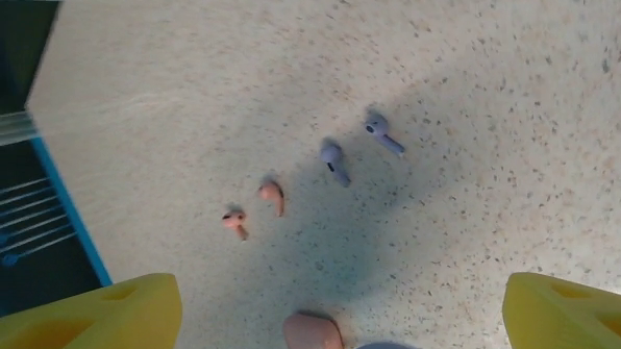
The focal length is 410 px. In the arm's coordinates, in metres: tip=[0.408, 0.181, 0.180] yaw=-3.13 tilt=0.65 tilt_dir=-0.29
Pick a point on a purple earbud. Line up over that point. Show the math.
Purple earbud: pixel (376, 124)
Where the gripper would land: (519, 133)
Gap right in the picture ≈ -0.084 m
Gap up in the picture ≈ -0.004 m
Picture right, in the arm's axes = (cos(yaw), sin(yaw)) = (cos(-3.13), sin(-3.13)) = (-1.000, -0.012)
Picture up, in the arm's axes = (-sin(yaw), cos(yaw)) = (0.012, -1.000)
Move = gap right · picture right + gap up · picture up = -0.084 · (-1.000, -0.012) + (-0.004) · (0.012, -1.000) = (0.084, 0.005) m
Target = tip + move = (0.408, 0.181) + (0.084, 0.005) = (0.492, 0.186) m
Distance to move = √(0.084² + 0.005²) = 0.084 m
Lined up already (within 0.02 m)? 0.084 ≥ 0.02, so no
